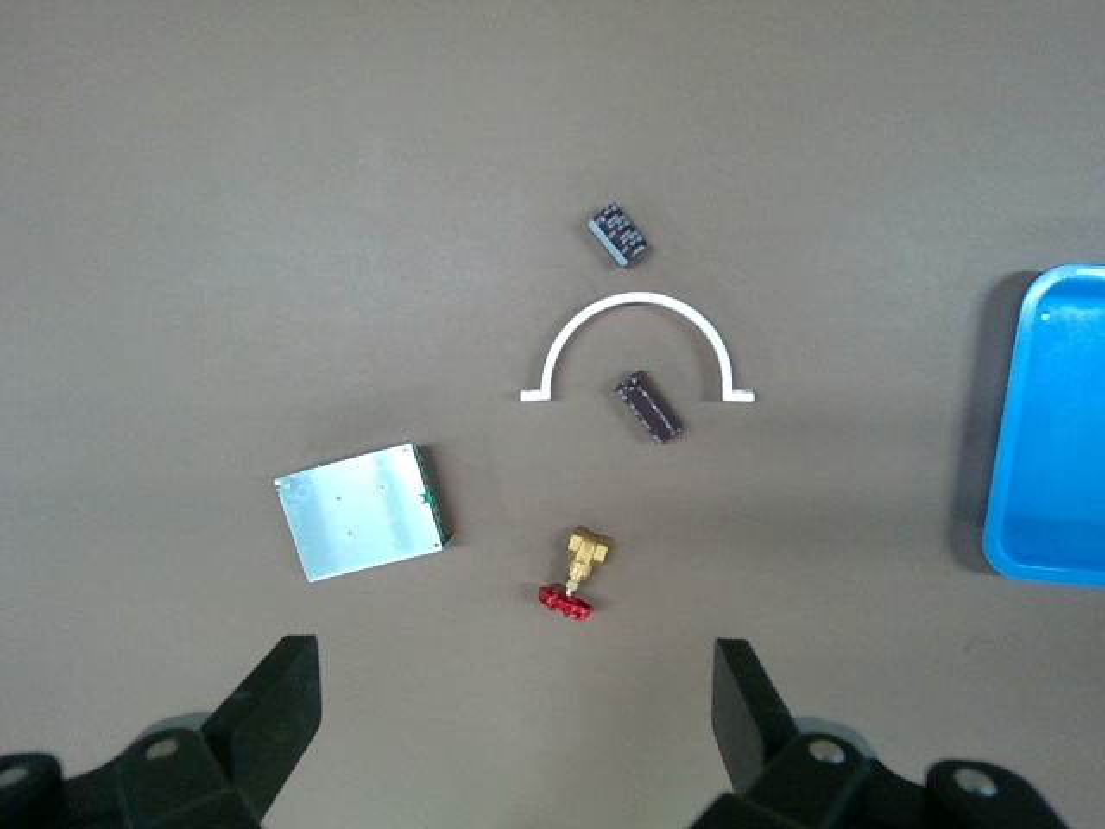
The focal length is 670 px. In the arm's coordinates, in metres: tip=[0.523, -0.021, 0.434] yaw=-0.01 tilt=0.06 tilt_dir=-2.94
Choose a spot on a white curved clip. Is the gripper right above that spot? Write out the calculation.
White curved clip: pixel (639, 297)
Where the gripper would land: (577, 441)
Error right in the picture: about 0.054 m
Error up in the picture: about 0.125 m
Picture right, in the arm's axes = (cos(yaw), sin(yaw)) = (cos(-0.01), sin(-0.01)) = (1.000, -0.010)
Picture up, in the arm's axes = (-sin(yaw), cos(yaw)) = (0.010, 1.000)
Move = error right * picture right + error up * picture up = 0.054 * (1.000, -0.010) + 0.125 * (0.010, 1.000) = (0.055, 0.124) m
Goal = tip + move = (0.523, -0.021) + (0.055, 0.124) = (0.578, 0.103) m
Distance to move = sqrt(0.055^2 + 0.124^2) = 0.136 m
Lined up (within 0.02 m)? 0.136 >= 0.02, so no
